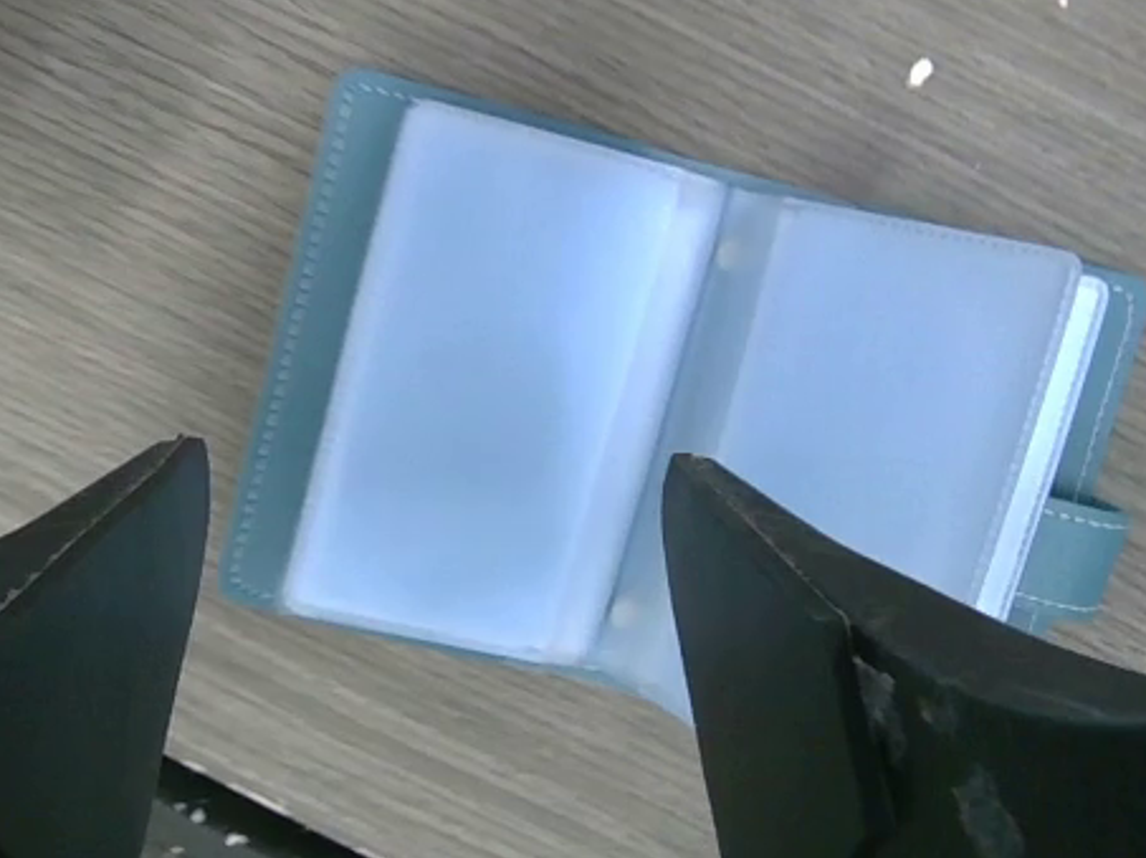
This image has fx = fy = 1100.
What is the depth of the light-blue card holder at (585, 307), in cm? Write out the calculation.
True span ≈ 16.0 cm
Edge pixels: (280, 330), (1121, 544)
Span in the image = sqrt((1121 - 280)^2 + (544 - 330)^2) = 868 px
Distance = focal length * true span / span in the image = 1100 * 16.0 / 868 = 20.3 cm
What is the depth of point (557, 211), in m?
0.197
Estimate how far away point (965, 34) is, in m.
0.205
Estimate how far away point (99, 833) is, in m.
0.110
